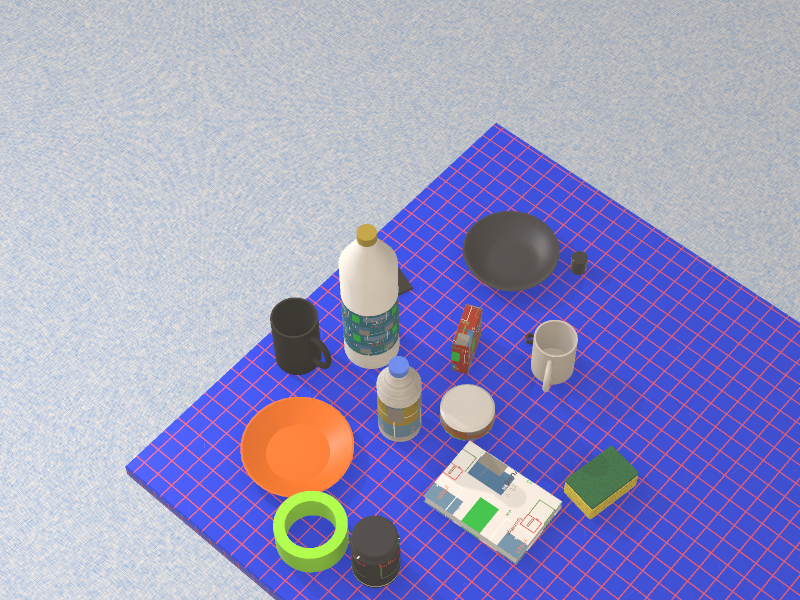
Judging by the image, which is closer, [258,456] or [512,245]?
[258,456]

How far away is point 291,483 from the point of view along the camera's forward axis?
2.543 m

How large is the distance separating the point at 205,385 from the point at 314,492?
1136 mm

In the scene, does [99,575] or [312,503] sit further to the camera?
[99,575]

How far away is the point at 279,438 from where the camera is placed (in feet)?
8.492

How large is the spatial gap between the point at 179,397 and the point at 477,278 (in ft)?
3.509

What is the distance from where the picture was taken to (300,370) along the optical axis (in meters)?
2.643

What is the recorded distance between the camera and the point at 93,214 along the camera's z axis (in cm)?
383.2

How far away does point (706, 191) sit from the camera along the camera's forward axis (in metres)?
3.851

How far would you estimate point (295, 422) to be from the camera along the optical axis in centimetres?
260.2

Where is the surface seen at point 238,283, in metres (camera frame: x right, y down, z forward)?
(-0.358, -0.037, 3.725)

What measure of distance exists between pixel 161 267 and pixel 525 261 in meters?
1.232

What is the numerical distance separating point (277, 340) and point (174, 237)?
126.4cm

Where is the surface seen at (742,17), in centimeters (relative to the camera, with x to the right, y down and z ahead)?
(84.5, -69.7, 414.2)

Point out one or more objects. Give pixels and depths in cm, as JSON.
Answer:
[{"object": "sponge", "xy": [600, 482], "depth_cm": 250.1}, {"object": "jar", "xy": [375, 551], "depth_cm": 237.2}]

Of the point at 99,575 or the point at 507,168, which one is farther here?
the point at 99,575

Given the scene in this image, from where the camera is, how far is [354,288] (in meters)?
2.475

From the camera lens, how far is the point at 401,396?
2.481m
